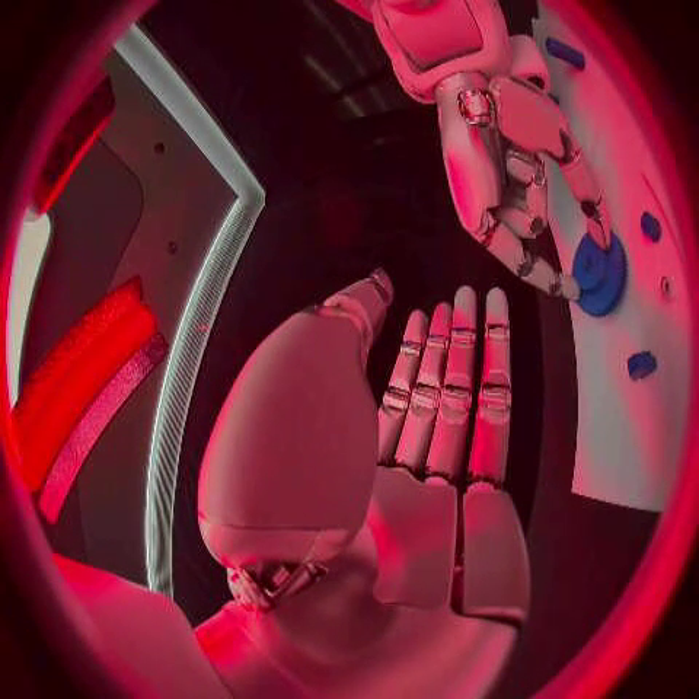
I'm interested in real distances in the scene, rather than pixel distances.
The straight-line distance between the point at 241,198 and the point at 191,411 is 47 inches.
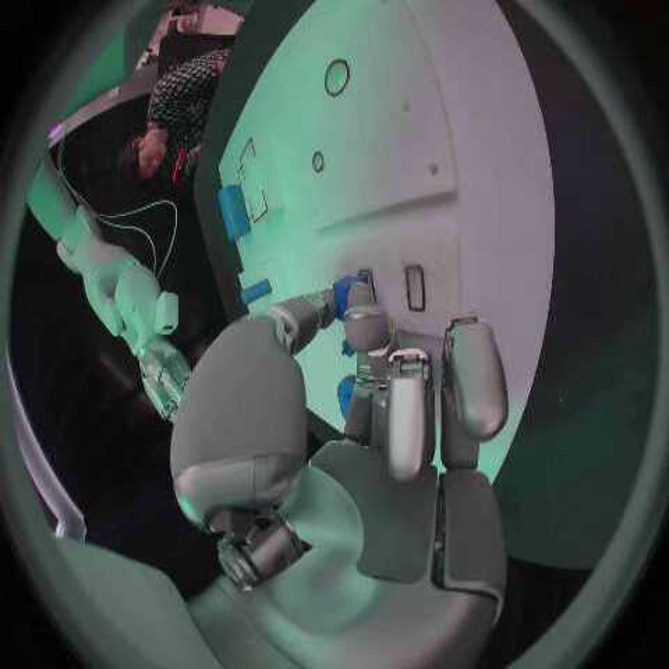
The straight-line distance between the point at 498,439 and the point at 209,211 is 25 inches.
